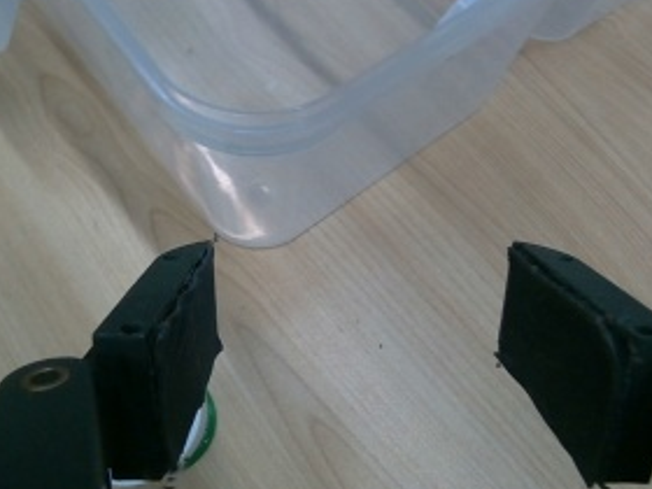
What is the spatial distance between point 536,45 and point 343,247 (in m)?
0.174

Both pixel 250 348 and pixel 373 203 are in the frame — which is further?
pixel 373 203

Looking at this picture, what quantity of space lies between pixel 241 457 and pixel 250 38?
0.687 feet

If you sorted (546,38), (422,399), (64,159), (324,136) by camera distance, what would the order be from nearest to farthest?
(324,136) < (422,399) < (64,159) < (546,38)

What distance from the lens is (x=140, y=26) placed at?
10.56 inches

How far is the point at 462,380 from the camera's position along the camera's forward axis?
217 mm

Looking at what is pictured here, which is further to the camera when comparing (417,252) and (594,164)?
(594,164)

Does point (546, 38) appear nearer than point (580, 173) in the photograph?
No

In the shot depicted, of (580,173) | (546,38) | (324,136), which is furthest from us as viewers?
(546,38)

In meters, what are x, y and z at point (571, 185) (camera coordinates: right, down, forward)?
(0.125, -0.030, 0.260)

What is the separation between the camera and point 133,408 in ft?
0.228

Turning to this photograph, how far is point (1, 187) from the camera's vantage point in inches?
9.00

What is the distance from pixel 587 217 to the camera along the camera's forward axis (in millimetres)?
253

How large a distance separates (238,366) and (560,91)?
22.6 cm

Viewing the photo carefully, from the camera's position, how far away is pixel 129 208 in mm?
231

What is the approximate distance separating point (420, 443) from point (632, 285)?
0.422 feet

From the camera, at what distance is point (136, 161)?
24.0cm

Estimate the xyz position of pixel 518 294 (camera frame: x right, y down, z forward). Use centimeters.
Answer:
(3.6, 0.9, 9.5)

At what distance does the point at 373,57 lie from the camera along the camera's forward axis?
0.909 ft

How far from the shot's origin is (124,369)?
0.223ft

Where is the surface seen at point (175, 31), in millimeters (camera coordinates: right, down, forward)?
(-81, -115, 269)

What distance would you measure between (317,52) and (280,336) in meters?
0.156

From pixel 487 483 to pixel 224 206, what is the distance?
15.9 cm
